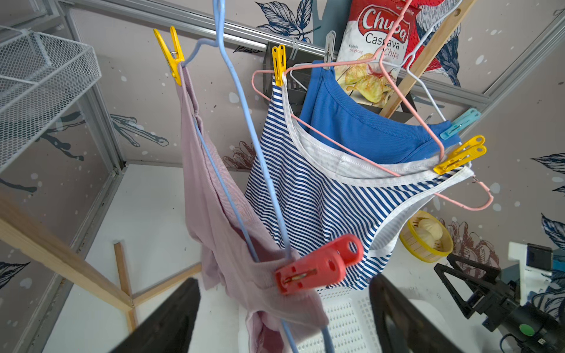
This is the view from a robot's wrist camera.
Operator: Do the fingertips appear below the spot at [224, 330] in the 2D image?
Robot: No
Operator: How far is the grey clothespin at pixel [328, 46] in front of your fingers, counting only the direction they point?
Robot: 34.8 centimeters
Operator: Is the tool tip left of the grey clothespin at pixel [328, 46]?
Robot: Yes
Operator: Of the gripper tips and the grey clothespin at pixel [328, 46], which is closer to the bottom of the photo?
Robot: The gripper tips
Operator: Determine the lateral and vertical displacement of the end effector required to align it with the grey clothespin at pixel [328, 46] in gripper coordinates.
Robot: 8.5 centimeters right, then 11.7 centimeters up
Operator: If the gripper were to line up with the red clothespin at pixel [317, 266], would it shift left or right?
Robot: Right
